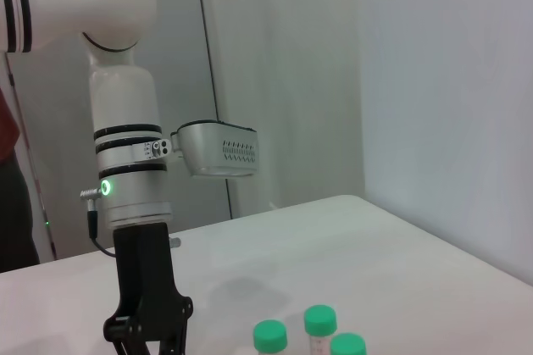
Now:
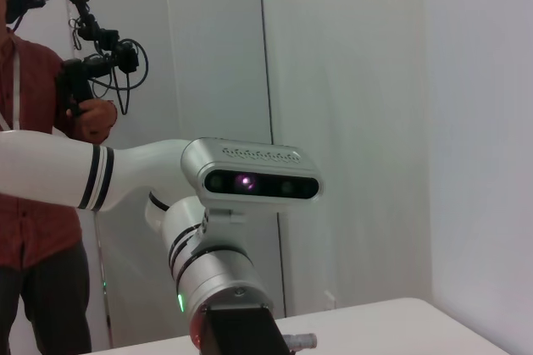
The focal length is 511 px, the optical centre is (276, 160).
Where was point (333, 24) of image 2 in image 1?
out of view
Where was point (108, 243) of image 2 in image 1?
[44, 172]
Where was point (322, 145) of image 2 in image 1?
[258, 58]
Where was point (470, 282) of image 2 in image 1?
[398, 174]
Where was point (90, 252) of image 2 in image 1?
[26, 182]
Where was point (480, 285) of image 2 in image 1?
[407, 176]
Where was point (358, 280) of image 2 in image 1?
[299, 188]
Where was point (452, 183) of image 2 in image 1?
[379, 80]
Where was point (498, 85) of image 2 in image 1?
out of view
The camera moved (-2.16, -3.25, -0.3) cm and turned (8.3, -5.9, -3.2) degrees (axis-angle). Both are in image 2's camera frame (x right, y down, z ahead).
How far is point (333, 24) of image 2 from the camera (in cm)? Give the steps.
In image 1: out of view, so can't triangulate
Depth by eye ≈ 137.9 cm
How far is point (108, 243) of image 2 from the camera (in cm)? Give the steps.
In image 1: (44, 172)
Lens distortion: small
With the camera's turn undone = (44, 172) rotated by (-8.3, 5.9, 3.2) degrees = (100, 234)
Shift in y = 234 - 243 = -9 px, too small to triangulate
Depth by eye ≈ 177.1 cm
